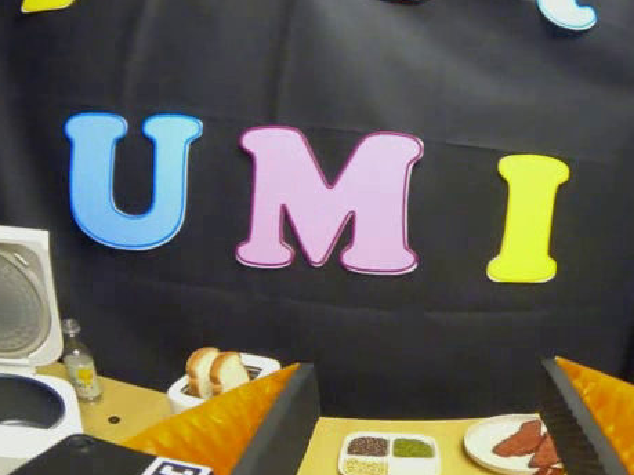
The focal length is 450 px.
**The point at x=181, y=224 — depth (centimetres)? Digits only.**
88.2

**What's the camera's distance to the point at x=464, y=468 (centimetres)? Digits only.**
59.2

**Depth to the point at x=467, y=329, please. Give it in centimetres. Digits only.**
86.4

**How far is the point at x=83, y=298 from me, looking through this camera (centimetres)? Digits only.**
91.0

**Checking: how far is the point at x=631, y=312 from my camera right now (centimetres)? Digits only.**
84.8

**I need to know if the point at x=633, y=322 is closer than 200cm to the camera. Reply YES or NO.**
YES

